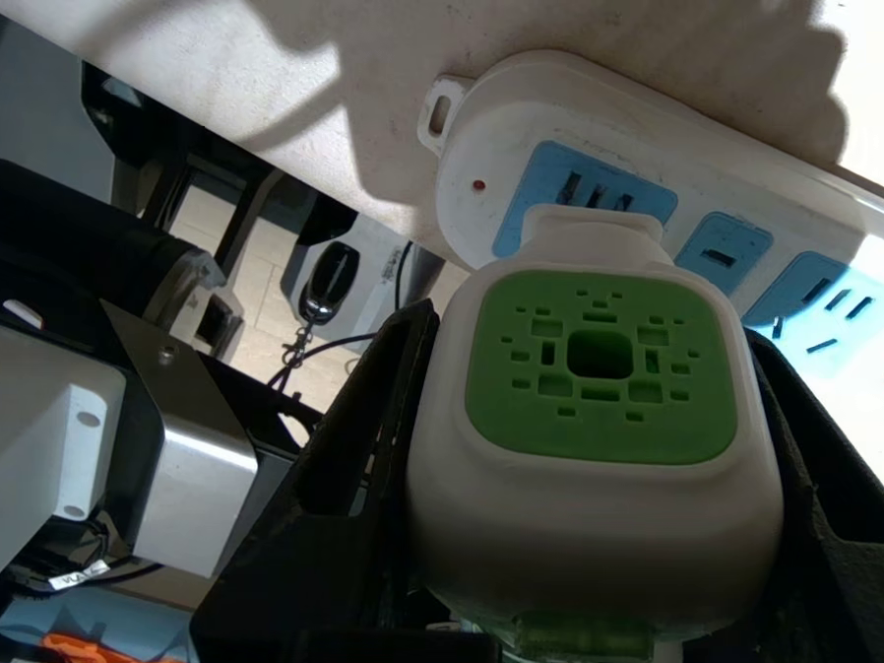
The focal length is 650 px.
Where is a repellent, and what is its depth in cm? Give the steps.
Location: (593, 444)
Edges: (410, 449), (773, 449)
Apparent size = 773 - 410 = 363 px
True size: about 4.7 cm
Depth = focal length * true size / apparent size = 650 * 4.7 / 363 = 8.4 cm
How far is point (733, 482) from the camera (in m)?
0.079
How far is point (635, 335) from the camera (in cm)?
9.2
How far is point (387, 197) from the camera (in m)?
0.194
